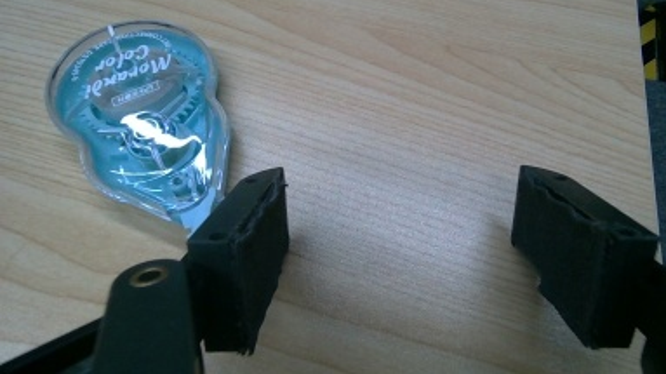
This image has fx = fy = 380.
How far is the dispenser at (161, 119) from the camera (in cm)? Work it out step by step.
Physical size: about 4.7 cm
Opposite edges: (85, 169), (216, 84)
Size in pixels = sqrt((216 - 85)^2 + (169 - 84)^2) = 156 px
Distance from the camera = focal length * physical size / size in pixels = 380 * 4.7 / 156 = 11.4 cm
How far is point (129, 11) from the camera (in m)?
0.159
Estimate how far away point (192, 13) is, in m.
0.158
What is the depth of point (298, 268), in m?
0.105
